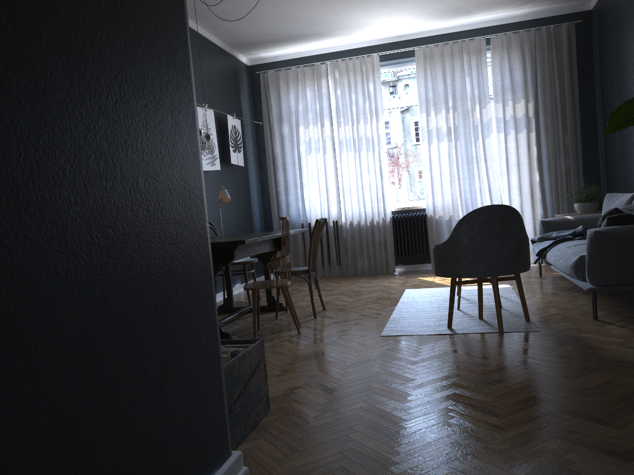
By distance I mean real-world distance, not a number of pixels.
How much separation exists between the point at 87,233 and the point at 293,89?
6.31 meters

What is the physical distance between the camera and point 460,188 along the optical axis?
672cm

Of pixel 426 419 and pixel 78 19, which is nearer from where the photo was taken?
pixel 78 19

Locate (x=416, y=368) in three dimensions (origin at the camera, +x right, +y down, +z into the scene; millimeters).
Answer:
(522, 638, 2868)

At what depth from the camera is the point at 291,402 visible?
2.51m

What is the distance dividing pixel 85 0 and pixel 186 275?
76cm

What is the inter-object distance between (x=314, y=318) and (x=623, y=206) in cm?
274

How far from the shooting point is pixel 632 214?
3.64 m

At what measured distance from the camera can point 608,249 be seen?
344 cm

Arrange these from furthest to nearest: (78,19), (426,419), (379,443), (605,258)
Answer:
(605,258)
(426,419)
(379,443)
(78,19)

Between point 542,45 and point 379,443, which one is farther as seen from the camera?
point 542,45

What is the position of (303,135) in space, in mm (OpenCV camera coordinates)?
(-175, -1465, 7230)

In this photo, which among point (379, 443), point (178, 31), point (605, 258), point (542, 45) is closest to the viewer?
point (178, 31)

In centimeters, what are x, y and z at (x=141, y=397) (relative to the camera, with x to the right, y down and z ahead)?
(-43, 37, 135)

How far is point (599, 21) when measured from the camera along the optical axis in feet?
20.2

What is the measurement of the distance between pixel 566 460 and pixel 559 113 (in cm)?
554

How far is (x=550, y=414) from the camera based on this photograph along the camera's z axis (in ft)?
6.95

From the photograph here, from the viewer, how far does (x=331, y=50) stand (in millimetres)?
7186

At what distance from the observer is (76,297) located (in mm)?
1149

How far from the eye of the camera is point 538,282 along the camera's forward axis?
5275 millimetres

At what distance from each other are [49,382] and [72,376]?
0.22 ft

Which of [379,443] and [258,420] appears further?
[258,420]

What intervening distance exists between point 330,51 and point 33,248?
22.0 feet
